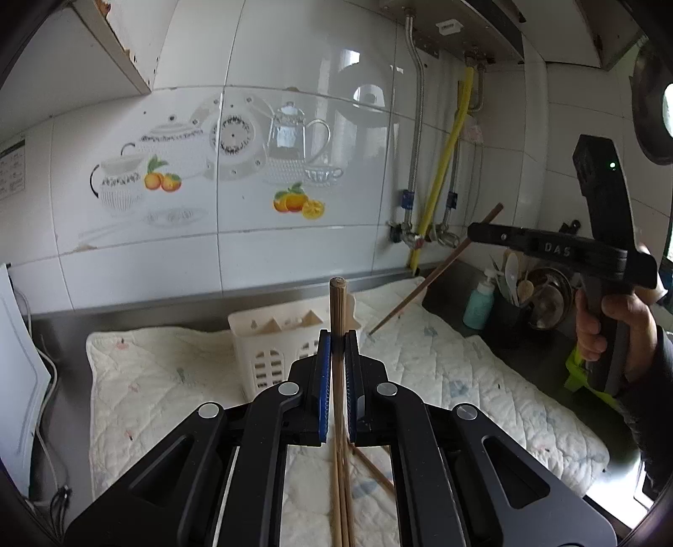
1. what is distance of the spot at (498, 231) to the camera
Depth: 19.3 centimeters.
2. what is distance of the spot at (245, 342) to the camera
Depth: 28.9 centimeters.
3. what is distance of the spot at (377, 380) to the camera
Depth: 8.3 centimeters.
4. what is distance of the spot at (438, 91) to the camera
Depth: 49.2 centimeters.
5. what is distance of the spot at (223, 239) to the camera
Depth: 41.2 centimeters.
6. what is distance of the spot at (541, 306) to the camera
Depth: 60.3 centimeters.
